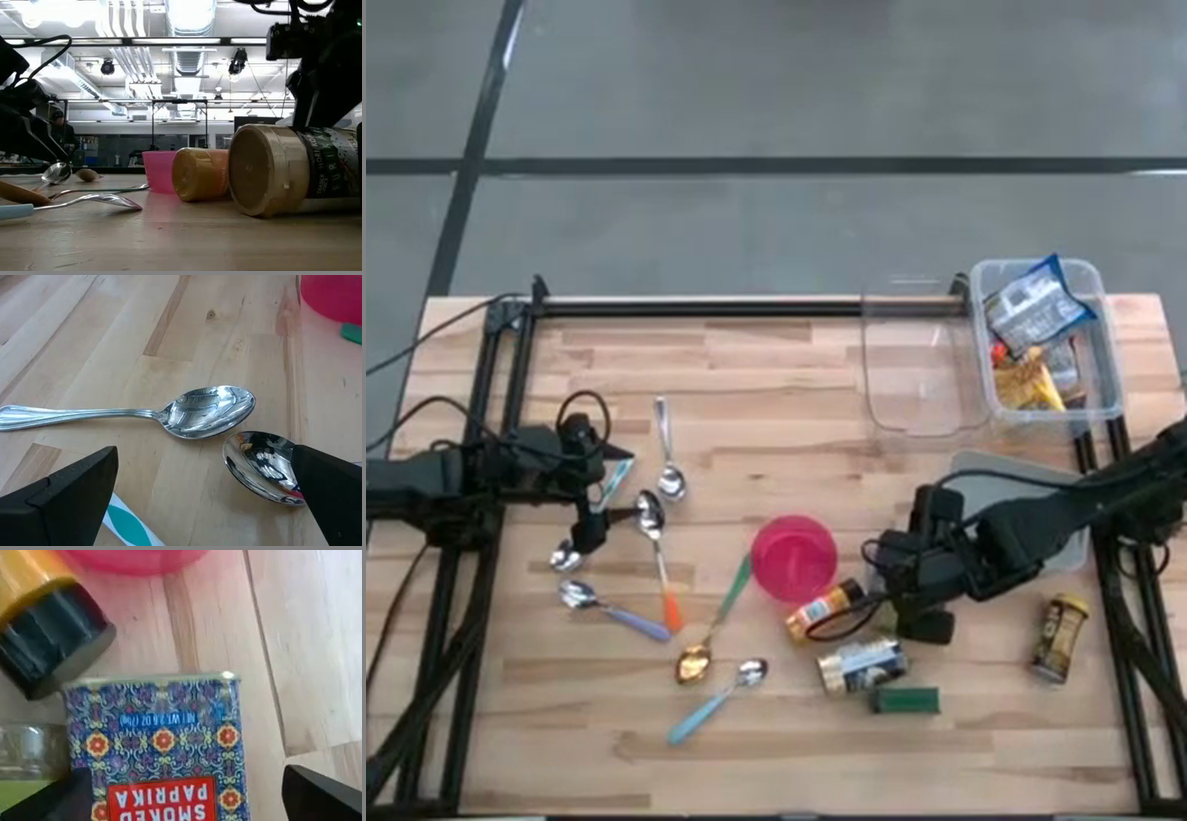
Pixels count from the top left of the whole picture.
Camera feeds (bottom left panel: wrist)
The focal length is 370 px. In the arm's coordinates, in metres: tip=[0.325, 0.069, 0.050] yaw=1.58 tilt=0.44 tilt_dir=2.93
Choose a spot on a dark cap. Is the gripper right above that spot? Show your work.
Dark cap: pixel (54, 637)
Spot straight below the gripper: (189, 782)
Error right in the picture: about -0.046 m
Error up in the picture: about 0.047 m
Picture right, in the arm's axes = (cos(yaw), sin(yaw)) = (cos(1.58), sin(1.58)) = (-0.009, 1.000)
Picture up, in the arm's axes = (-sin(yaw), cos(yaw)) = (-1.000, -0.009)
Move = error right * picture right + error up * picture up = -0.046 * (-0.009, 1.000) + 0.047 * (-1.000, -0.009) = (-0.047, -0.046) m
Goal = tip + move = (0.325, 0.069) + (-0.047, -0.046) = (0.278, 0.023) m
Length of the move = sqrt((-0.047)^2 + (-0.046)^2) = 0.066 m
Lined up (within 0.02 m)? 0.066 >= 0.02, so no
